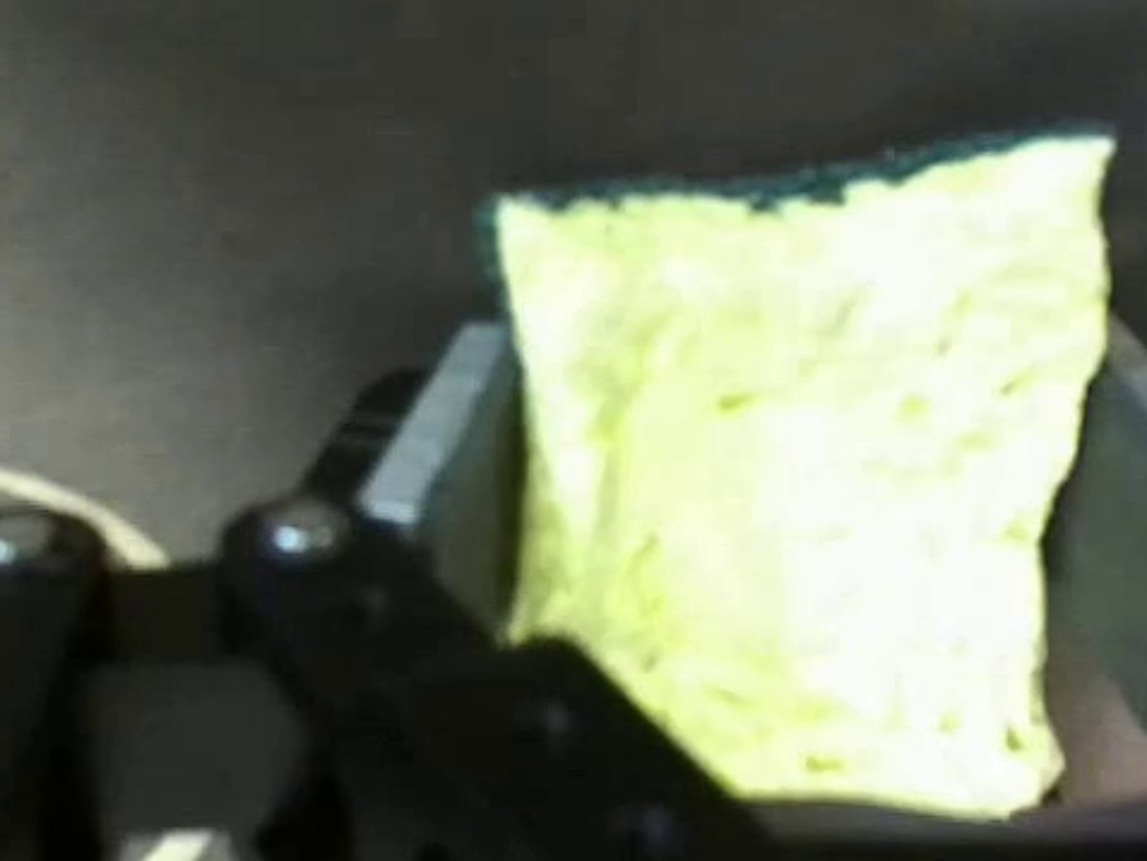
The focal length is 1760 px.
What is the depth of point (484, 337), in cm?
15.3
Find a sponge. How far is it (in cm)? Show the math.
Position in the image: (804, 477)
Edges: (527, 474), (1068, 474)
Span in the image = 1068 − 527 = 541 px
True span ≈ 4.6 cm
Distance = focal length × true span / span in the image = 1760 × 4.6 / 541 = 15.0 cm
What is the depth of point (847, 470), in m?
0.15
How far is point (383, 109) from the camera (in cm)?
15.4
